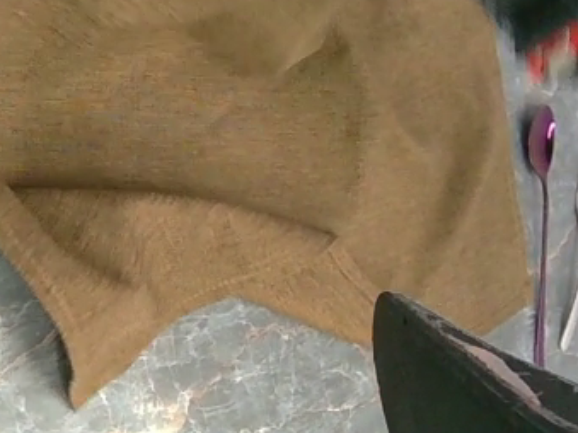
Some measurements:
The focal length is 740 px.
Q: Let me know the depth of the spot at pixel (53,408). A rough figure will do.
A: Depth: 319 mm.
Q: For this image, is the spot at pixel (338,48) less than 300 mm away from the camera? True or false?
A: False
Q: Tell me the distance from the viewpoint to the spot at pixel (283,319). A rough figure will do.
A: It's 421 mm away.
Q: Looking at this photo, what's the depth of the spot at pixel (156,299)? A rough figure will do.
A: The camera is 336 mm from the spot at pixel (156,299).
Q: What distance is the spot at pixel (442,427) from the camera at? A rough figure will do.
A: Somewhere near 118 mm.
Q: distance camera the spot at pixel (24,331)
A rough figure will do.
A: Approximately 309 mm.
